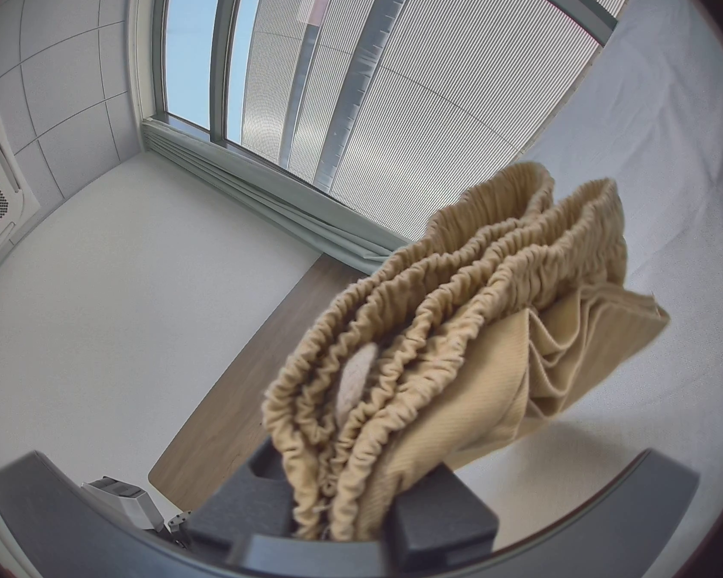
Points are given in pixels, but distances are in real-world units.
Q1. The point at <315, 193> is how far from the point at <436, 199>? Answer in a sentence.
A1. Taking depth into account, the point at <436, 199> and the point at <315, 193> are 60.5 cm apart.

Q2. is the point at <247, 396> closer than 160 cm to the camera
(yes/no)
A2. Yes

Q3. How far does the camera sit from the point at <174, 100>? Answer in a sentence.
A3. Looking through the camera, the point at <174, 100> is about 108.3 cm away.

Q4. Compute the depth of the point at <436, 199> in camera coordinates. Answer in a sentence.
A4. The range from the camera to the point at <436, 199> is 97.0 cm.

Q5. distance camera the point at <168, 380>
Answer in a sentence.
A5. In camera coordinates, the point at <168, 380> has a depth of 71.1 cm.

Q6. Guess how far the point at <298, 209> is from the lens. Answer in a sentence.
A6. The estimated depth of the point at <298, 209> from the camera is 115.5 cm.

